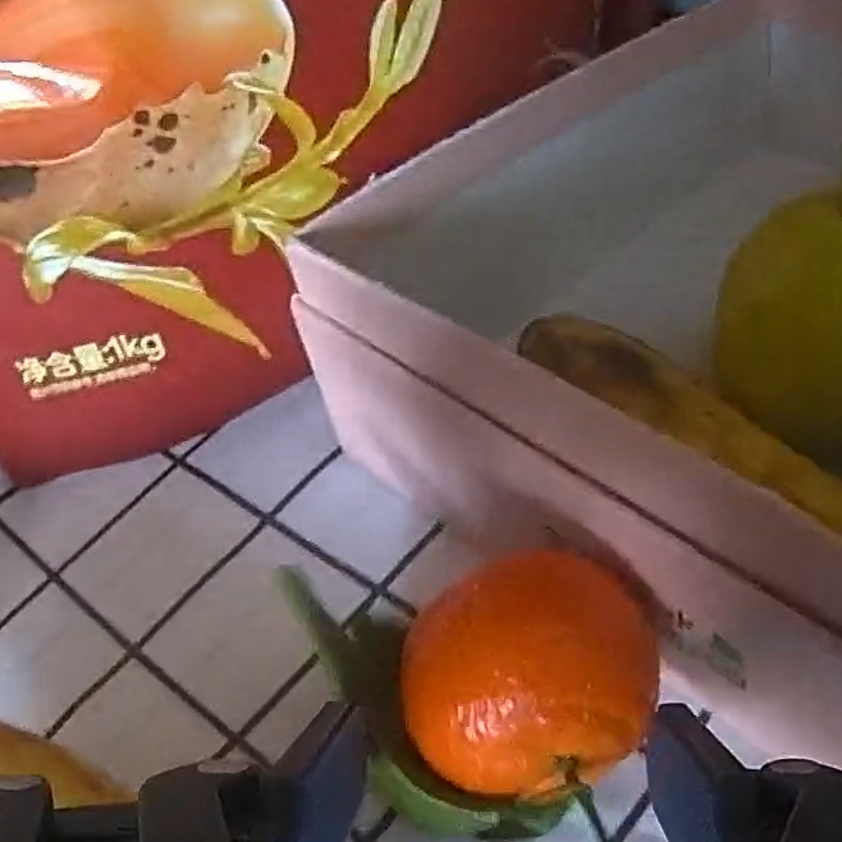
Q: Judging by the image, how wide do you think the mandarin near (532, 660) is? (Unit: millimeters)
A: About 45 millimeters.
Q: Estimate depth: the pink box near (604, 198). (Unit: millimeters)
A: The camera is 256 millimeters from the pink box near (604, 198).
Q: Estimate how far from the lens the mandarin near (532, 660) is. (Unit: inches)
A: Roughly 5.8 inches.
